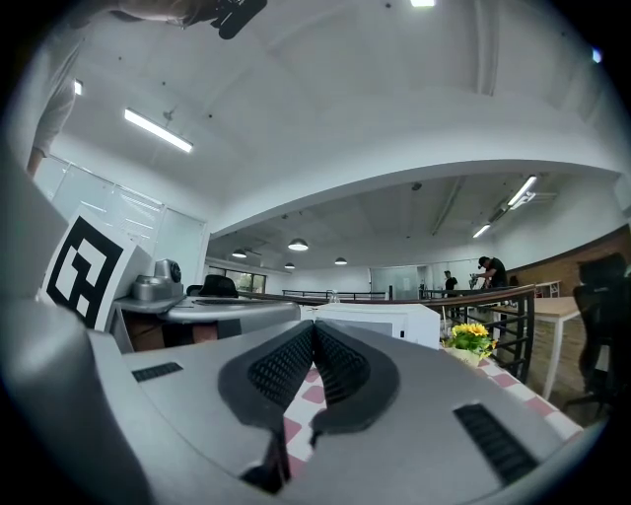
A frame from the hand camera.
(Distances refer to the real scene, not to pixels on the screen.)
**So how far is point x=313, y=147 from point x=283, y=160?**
Close to 0.56 m.

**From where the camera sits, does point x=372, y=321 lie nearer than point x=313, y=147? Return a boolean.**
true

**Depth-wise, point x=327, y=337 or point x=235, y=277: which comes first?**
That's point x=327, y=337.

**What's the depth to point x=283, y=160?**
The camera is 2.20 m from point x=283, y=160.

